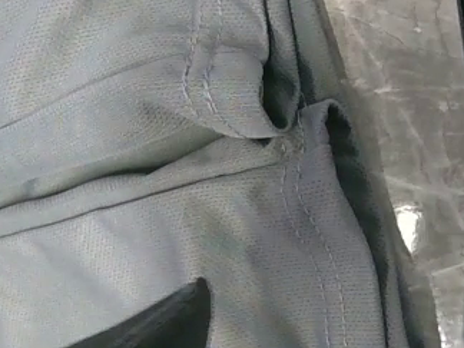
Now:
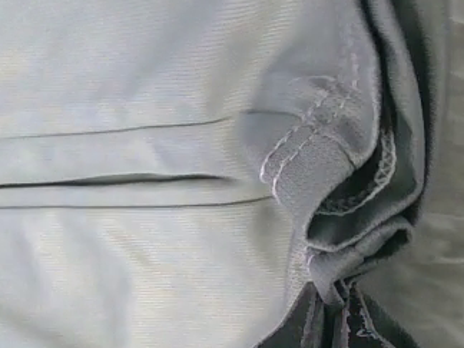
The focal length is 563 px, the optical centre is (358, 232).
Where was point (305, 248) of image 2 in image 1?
moved
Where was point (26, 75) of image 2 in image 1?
out of view
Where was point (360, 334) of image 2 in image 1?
on the gripper
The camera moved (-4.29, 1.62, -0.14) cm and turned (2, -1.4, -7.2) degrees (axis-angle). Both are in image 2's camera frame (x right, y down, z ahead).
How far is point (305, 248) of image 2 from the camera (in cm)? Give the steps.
In image 1: it moved, so can't triangulate
Estimated depth ≈ 13.5 cm
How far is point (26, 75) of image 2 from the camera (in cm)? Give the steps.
In image 1: out of view, so can't triangulate
Estimated depth ≈ 21.9 cm
